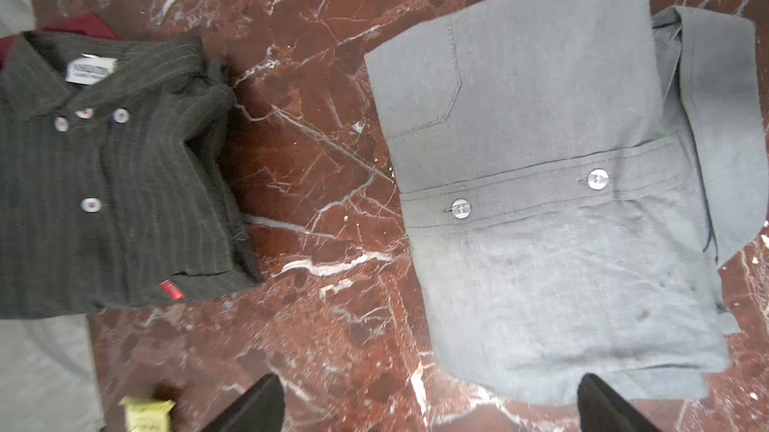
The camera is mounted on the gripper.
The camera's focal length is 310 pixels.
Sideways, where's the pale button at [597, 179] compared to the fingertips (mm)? Right by 105 mm.
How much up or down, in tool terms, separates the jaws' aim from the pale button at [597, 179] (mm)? Up by 23 mm.
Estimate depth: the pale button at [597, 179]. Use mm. 189 mm.
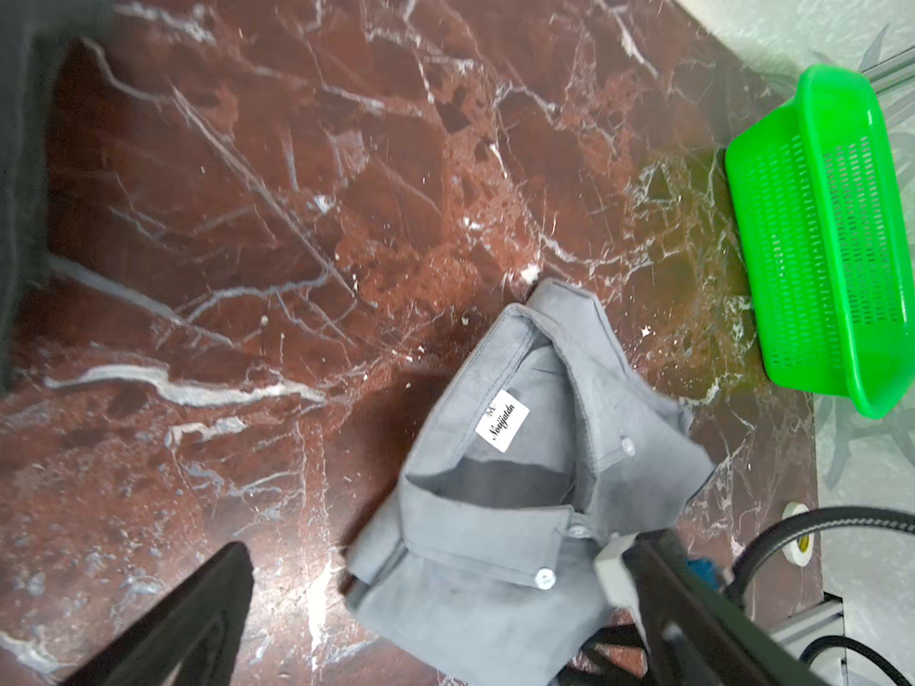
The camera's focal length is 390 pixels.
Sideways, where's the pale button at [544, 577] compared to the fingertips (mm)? Right by 52 mm.
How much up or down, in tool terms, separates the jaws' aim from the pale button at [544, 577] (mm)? Down by 98 mm.
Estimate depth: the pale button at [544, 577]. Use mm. 195 mm.
